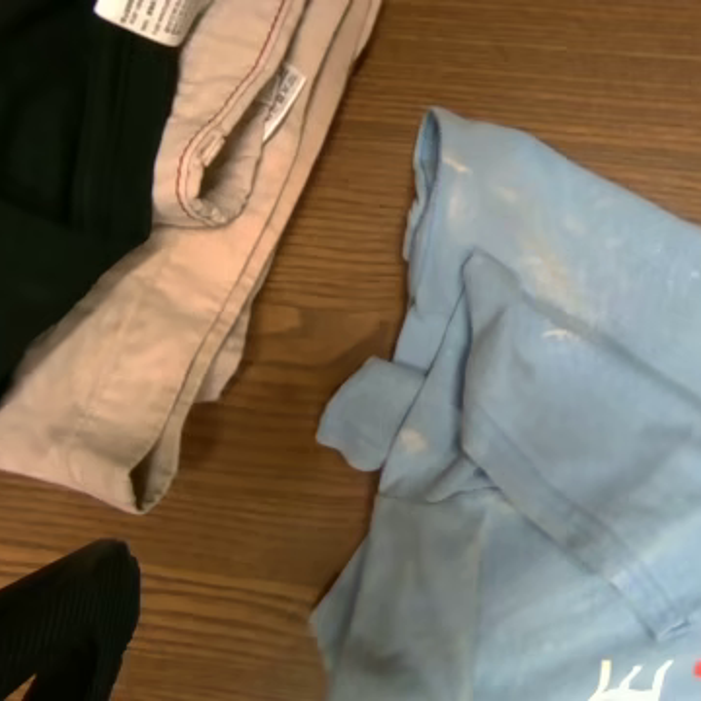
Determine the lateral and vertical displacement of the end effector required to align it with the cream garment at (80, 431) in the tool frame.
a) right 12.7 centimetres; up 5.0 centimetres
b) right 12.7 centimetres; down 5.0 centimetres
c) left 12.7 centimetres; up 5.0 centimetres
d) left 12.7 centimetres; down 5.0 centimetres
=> d)
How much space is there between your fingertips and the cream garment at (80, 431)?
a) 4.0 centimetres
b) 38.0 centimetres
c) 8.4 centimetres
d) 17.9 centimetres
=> d)
